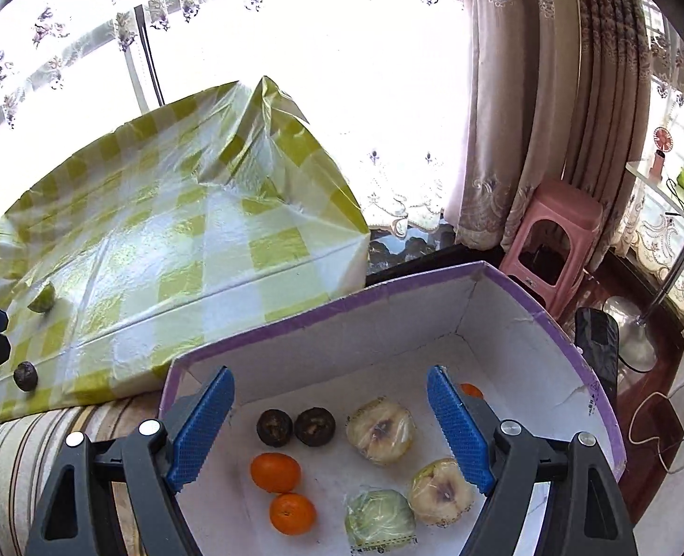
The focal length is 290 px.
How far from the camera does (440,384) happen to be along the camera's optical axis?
0.098 m

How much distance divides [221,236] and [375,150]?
0.795 metres

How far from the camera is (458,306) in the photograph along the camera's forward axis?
0.294 meters

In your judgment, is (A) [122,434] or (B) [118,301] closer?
(A) [122,434]

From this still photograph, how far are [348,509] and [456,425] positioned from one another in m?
0.170

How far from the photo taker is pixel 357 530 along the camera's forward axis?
0.156m

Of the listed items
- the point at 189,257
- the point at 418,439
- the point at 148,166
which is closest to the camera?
the point at 418,439

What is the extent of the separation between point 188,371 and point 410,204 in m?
1.065

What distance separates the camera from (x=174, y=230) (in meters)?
0.356

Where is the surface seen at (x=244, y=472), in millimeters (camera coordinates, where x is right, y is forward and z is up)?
(-96, 229, -193)

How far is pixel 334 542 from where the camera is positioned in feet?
0.583

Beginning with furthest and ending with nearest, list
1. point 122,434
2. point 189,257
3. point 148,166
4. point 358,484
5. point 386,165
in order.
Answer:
point 386,165
point 148,166
point 189,257
point 358,484
point 122,434

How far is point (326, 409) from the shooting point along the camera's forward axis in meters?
0.279

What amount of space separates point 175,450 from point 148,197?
57.1cm

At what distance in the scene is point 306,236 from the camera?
0.304 m

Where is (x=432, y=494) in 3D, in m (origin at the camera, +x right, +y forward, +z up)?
(0.077, 0.180, -0.175)

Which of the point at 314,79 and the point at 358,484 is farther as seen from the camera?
the point at 314,79

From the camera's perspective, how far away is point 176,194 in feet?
1.458

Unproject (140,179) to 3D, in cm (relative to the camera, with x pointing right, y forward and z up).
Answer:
(-44.0, 49.8, 22.4)

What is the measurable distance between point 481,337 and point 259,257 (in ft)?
0.838

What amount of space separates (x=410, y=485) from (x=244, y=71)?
0.860m

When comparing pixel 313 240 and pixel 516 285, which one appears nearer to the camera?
pixel 516 285

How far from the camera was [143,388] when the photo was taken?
0.203 m
